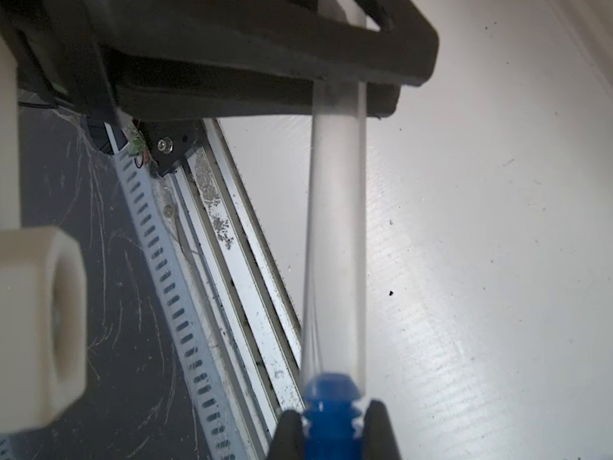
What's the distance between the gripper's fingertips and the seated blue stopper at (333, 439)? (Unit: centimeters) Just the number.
1.3
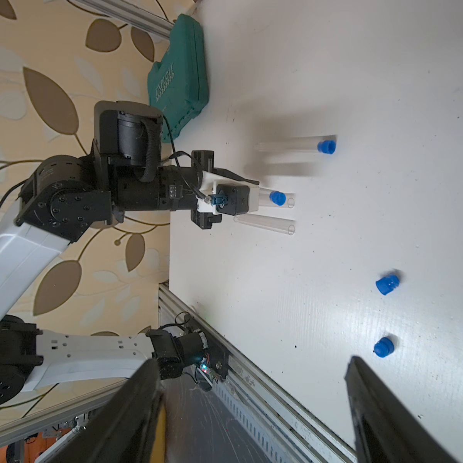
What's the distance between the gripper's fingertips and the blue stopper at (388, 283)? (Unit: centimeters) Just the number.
23.6
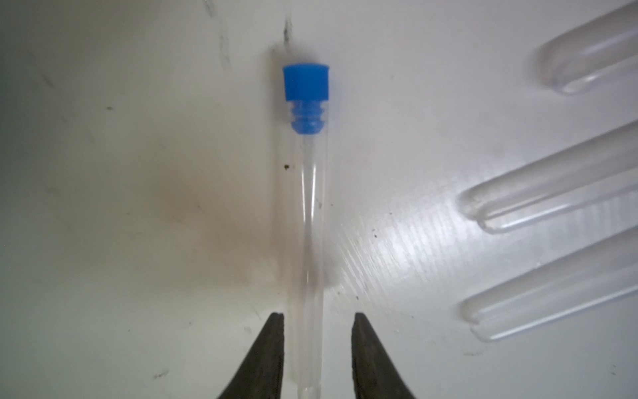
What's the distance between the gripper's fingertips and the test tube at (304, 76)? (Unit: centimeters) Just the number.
9.1
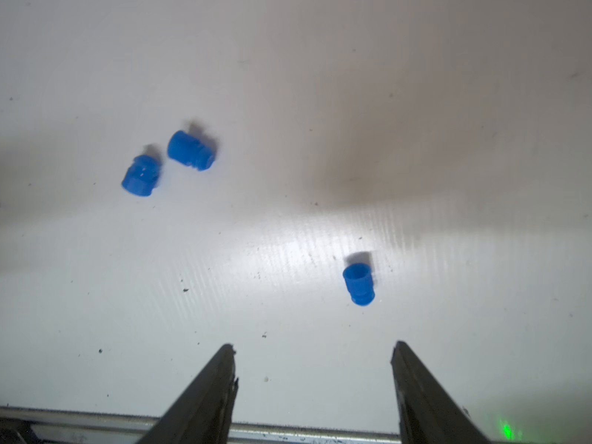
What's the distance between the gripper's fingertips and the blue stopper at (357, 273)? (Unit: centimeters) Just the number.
6.1
